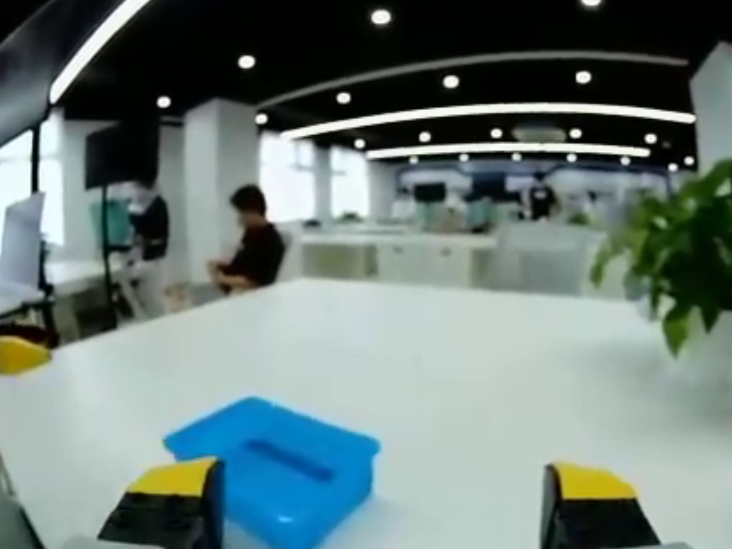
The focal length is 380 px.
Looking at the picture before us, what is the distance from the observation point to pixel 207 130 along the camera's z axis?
3.592 metres

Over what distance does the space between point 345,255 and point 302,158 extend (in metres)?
2.128

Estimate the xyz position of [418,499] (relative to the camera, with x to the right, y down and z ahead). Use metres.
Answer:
(0.045, 0.198, 0.291)

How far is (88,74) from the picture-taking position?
2.587 metres

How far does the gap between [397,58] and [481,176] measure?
2134 mm

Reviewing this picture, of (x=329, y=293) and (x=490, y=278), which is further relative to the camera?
(x=490, y=278)

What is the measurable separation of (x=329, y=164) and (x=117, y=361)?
4.892 meters

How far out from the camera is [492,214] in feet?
15.905

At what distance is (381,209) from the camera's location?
522.8 cm

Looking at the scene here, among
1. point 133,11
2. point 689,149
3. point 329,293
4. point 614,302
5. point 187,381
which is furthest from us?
point 689,149

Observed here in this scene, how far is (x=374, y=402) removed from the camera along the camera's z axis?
478mm

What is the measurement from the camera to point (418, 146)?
4.952m

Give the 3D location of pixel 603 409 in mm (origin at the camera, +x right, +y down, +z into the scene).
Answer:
(305, 174, 399)

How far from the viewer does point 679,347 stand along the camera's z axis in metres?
0.371

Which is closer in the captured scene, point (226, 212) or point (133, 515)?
point (133, 515)

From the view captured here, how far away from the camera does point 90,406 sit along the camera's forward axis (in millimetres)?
421

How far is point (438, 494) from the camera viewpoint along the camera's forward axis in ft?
0.973

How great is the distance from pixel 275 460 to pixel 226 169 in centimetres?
387.0

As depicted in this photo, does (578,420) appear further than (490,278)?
No

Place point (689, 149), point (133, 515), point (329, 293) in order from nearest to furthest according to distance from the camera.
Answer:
point (133, 515)
point (329, 293)
point (689, 149)

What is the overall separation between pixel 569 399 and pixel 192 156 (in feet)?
13.824

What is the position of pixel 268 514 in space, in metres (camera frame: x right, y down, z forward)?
(-0.069, 0.164, 0.218)

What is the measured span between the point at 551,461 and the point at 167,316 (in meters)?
0.927
